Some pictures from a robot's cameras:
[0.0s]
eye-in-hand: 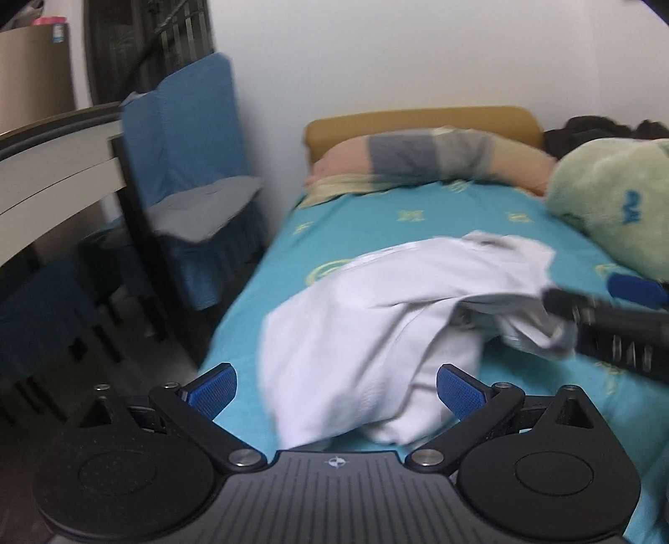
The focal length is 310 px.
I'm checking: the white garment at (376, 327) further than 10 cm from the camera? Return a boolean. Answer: true
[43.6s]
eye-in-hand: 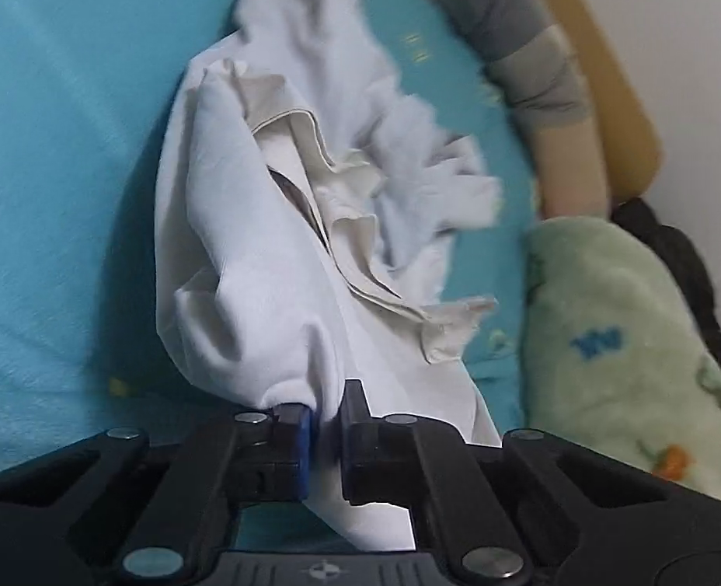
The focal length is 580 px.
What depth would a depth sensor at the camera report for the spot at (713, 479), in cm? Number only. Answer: 49
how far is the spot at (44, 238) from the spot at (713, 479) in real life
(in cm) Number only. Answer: 60
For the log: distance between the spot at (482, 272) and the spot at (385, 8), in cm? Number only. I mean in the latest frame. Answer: 30
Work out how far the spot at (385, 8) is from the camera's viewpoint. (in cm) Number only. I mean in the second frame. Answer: 57
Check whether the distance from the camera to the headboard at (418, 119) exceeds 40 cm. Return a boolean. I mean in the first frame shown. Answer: true
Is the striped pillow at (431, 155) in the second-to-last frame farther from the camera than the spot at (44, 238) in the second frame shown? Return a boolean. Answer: true
